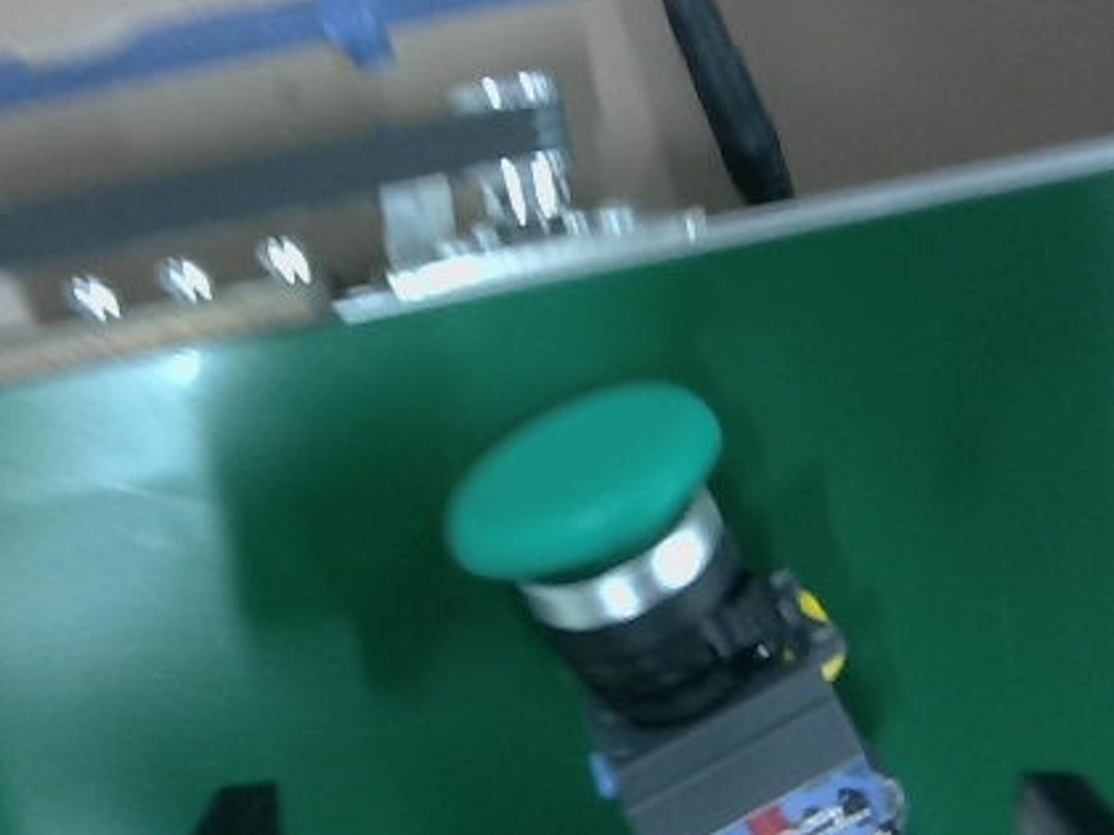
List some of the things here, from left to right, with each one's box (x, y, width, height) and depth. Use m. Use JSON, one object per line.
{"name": "green push button switch", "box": [446, 382, 275, 199], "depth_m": 0.174}
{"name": "black plastic part", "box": [549, 541, 255, 185], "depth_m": 0.178}

